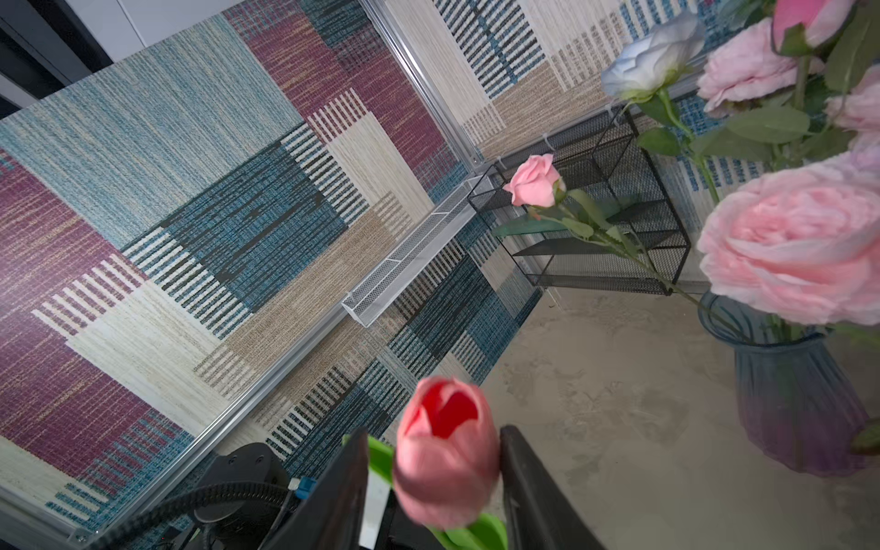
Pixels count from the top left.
- How far does the camera sit from the bloom seen at <447, 455>? I need it in centimetres.
- 8.6 centimetres
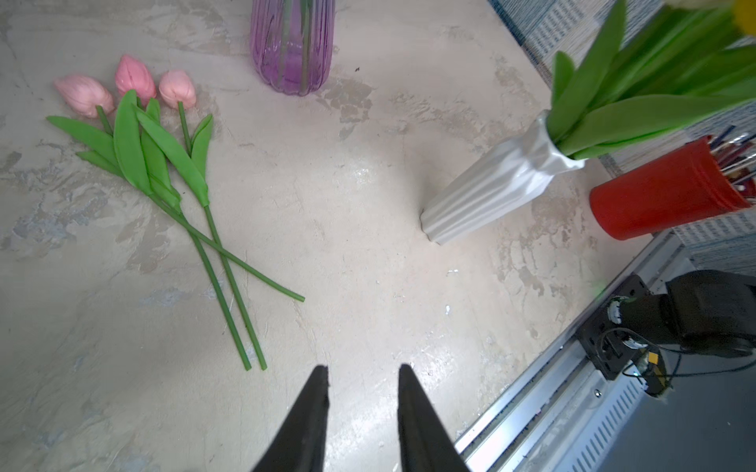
- How far does the camera sit from the green stem seen at <100, 112>? I need it in centimetres.
- 27.0 centimetres
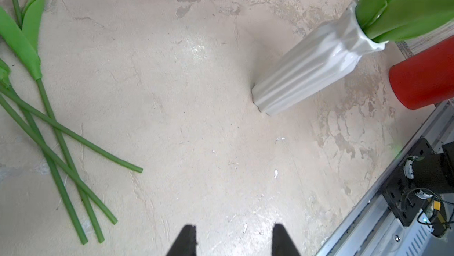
- How far does the camera sit from the green stem seen at <18, 101>? I need it in centimetres.
- 24.0 centimetres
